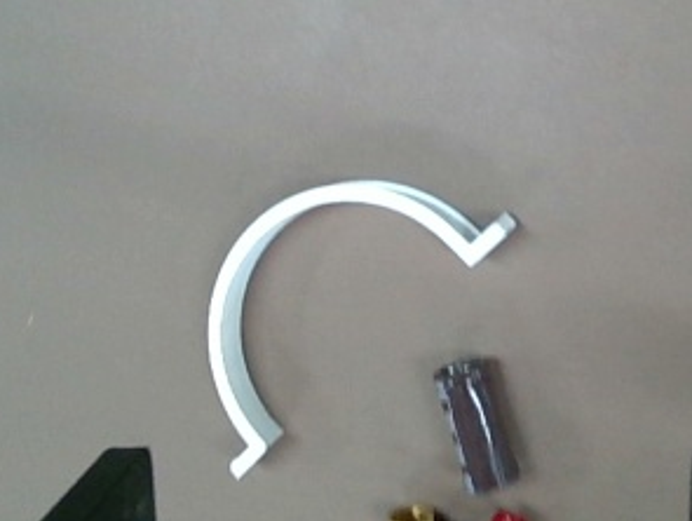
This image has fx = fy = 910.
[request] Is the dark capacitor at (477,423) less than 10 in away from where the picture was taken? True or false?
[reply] false
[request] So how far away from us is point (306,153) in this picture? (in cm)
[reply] 49.0 cm
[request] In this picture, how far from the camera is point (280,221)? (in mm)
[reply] 483 mm
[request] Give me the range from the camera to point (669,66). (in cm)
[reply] 41.9 cm
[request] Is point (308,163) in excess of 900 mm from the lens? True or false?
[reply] false
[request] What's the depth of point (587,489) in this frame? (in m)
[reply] 0.470 m
